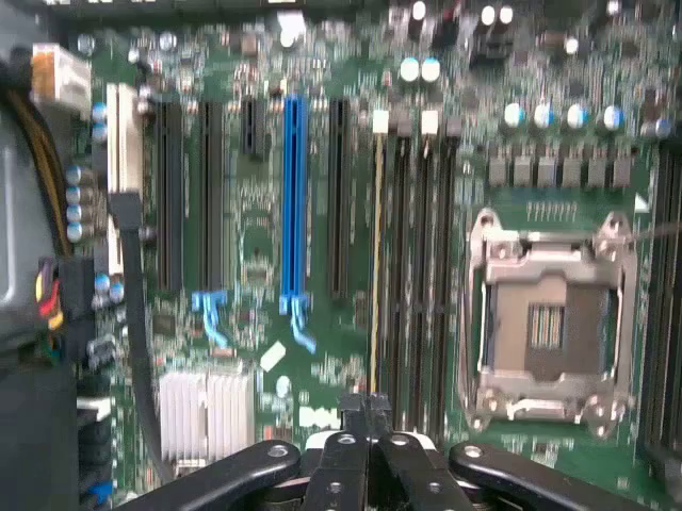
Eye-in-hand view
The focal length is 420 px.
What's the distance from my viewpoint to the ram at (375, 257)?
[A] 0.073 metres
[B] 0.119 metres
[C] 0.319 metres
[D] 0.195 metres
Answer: [D]
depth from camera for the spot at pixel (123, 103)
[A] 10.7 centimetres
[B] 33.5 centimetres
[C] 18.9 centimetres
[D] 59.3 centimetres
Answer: [C]
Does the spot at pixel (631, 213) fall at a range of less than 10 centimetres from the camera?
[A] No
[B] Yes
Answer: [A]
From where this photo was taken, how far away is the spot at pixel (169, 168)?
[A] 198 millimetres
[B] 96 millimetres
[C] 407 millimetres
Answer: [A]
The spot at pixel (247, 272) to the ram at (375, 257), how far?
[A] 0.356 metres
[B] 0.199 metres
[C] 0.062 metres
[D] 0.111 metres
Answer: [C]
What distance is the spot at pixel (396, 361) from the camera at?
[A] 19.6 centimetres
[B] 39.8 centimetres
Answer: [A]
